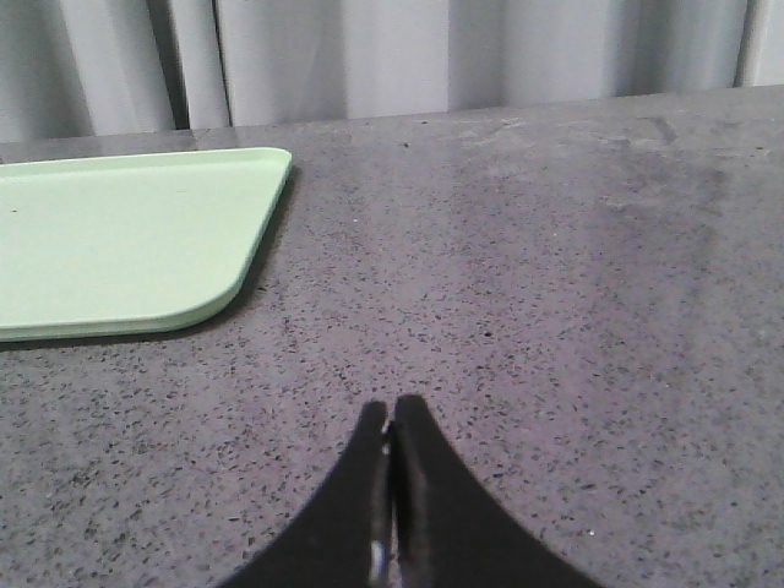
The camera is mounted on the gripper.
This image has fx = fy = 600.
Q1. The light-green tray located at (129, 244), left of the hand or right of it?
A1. left

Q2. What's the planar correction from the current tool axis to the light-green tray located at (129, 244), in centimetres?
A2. 17 centimetres left and 4 centimetres down

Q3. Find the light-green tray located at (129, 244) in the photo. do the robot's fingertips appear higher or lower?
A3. lower

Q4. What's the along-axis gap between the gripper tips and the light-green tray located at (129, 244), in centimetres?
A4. 26 centimetres

